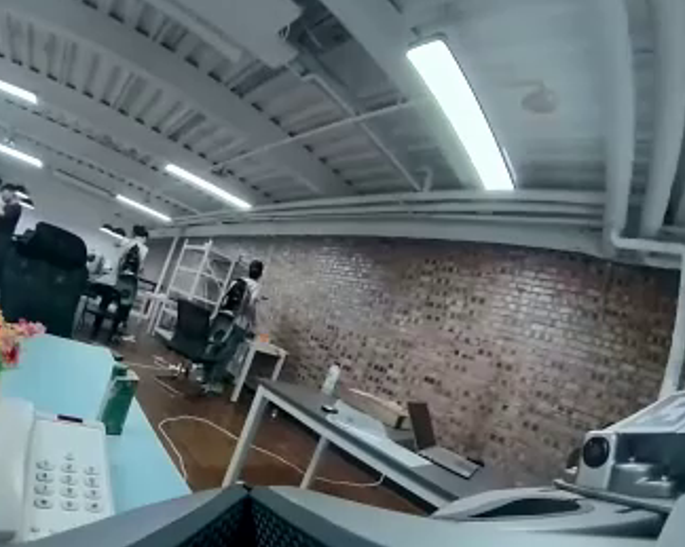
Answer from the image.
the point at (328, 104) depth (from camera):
278cm
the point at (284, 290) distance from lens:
435cm
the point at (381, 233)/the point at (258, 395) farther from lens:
the point at (381, 233)
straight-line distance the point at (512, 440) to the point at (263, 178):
431cm
